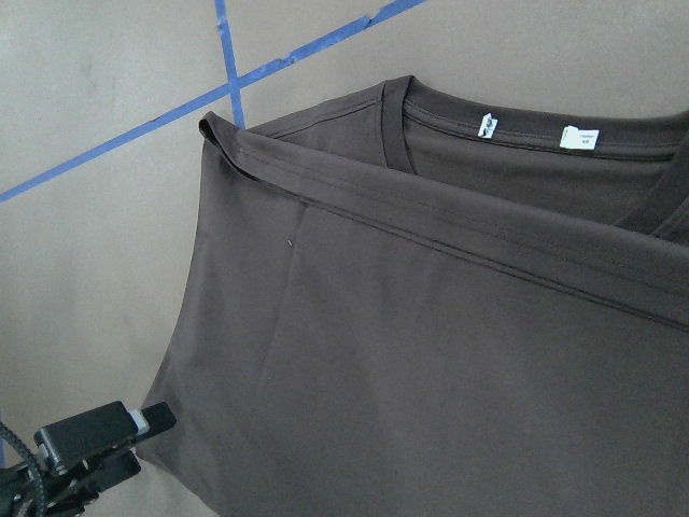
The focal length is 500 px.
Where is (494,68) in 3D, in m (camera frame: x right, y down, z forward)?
(0.095, -0.120, 0.317)

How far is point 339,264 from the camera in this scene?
1.188 feet

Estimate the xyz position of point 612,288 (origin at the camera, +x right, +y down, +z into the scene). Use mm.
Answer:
(149, 17, 279)

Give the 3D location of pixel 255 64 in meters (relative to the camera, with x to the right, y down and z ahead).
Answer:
(-0.073, -0.157, 0.405)

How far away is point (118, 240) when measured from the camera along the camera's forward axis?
0.472m

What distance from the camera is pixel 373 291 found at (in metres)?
0.349

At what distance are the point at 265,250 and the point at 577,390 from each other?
0.239 meters

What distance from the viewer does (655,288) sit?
0.268 metres

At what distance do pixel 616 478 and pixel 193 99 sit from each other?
16.42 inches

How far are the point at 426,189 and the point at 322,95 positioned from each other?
0.113 metres

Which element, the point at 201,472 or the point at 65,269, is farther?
the point at 65,269

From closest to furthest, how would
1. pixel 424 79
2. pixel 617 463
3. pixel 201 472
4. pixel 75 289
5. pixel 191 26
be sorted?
pixel 617 463
pixel 424 79
pixel 201 472
pixel 191 26
pixel 75 289

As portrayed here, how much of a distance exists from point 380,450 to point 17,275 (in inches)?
17.73

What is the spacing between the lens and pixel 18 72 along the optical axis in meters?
0.561

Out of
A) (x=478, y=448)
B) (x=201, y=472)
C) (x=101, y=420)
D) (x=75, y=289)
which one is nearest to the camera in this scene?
(x=478, y=448)

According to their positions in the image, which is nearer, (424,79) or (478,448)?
(478,448)

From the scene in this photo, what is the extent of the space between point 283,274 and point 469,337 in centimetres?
14.9

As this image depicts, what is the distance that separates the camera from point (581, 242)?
0.283 m

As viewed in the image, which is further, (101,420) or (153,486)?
(153,486)

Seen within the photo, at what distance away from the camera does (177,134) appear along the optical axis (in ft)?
1.452

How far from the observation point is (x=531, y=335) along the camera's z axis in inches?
11.83

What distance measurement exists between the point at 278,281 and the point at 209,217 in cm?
9.0

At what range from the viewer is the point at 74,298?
49.9cm
